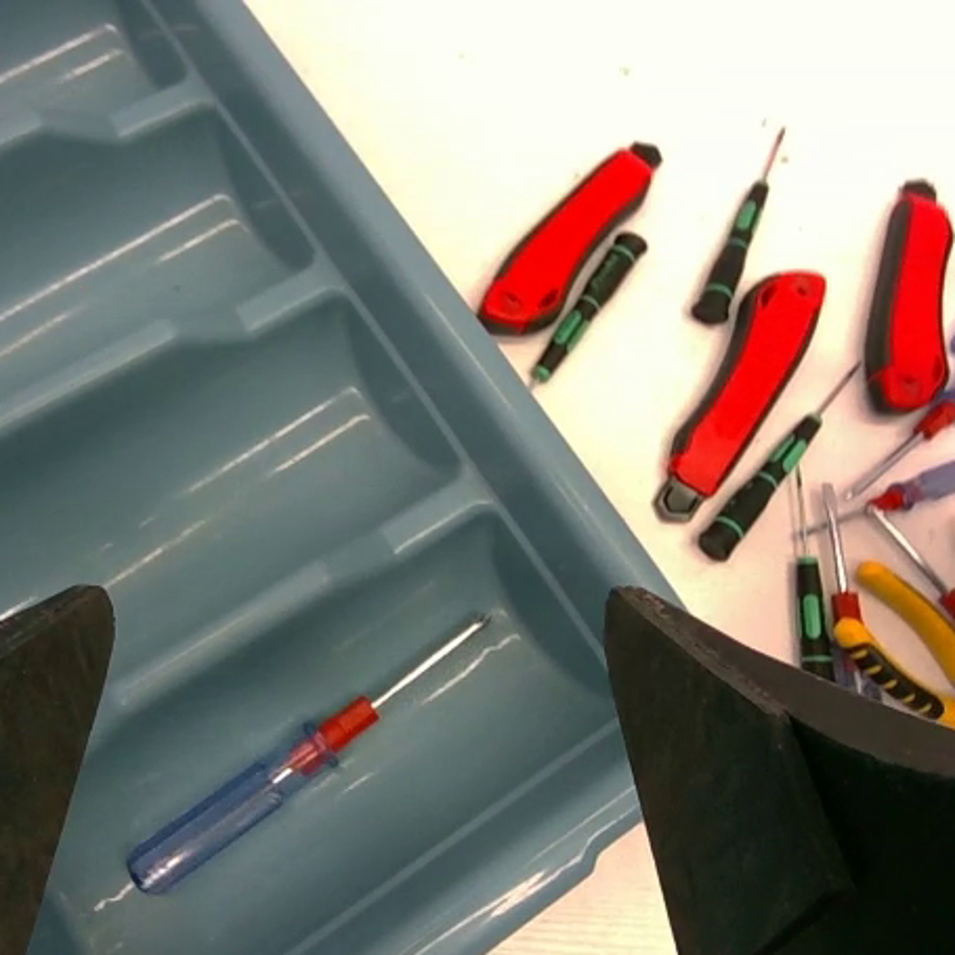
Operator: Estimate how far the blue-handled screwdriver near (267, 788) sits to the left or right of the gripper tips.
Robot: I'd say 1.7 inches left.
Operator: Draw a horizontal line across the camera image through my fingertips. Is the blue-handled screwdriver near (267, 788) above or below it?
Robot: In the camera image, the blue-handled screwdriver near (267, 788) is below the fingertips.
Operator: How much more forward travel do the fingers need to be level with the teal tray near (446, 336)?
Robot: About 7.0 inches, forward only.
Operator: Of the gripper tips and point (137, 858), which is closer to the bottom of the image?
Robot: Point (137, 858) is closer to the bottom edge than the gripper tips.
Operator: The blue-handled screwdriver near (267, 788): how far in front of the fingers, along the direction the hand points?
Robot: Still 1.7 inches.
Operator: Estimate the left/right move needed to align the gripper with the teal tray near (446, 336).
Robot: About 1.1 inches right, I think.
